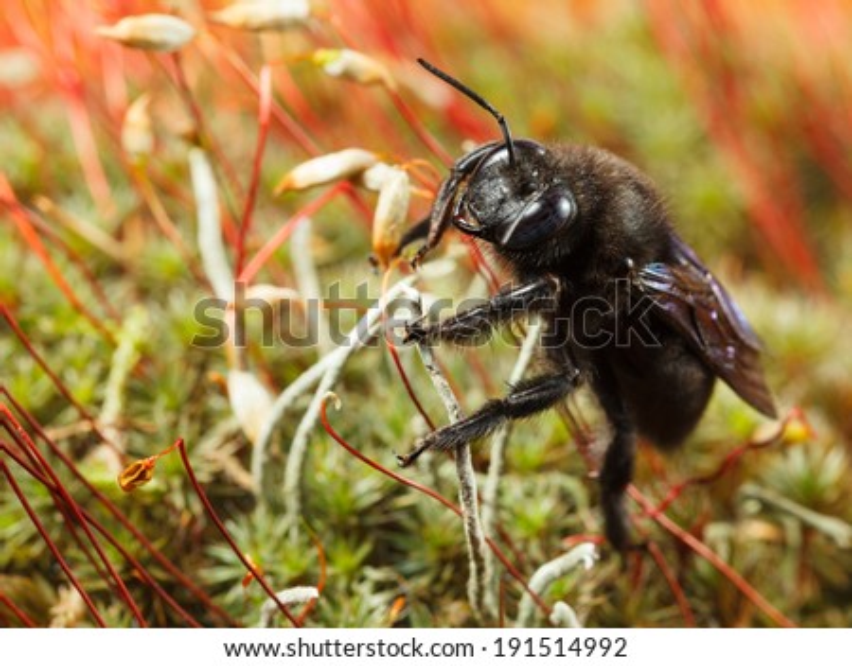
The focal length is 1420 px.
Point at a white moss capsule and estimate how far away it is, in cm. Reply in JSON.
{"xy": [328, 169], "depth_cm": 8.5}
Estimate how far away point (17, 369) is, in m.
0.092
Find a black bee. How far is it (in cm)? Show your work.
Pixel: (589, 299)
Endpoints: (419, 61), (688, 432)
Size in pixels = sqrt((688 - 419)**2 + (432 - 61)**2) = 458 px
Real size ~ 2.7 cm
Depth = focal length * real size / size in pixels = 1420 * 2.7 / 458 = 8.4 cm
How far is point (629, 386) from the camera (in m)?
0.089
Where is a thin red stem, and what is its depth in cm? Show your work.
Pixel: (256, 161)
Endpoints: (239, 273), (267, 65)
Size in pixels = sqrt((267 - 239)**2 + (273 - 65)**2) = 210 px
Real size ~ 1.4 cm
Depth = focal length * real size / size in pixels = 1420 * 1.4 / 210 = 9.5 cm
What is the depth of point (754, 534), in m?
0.094
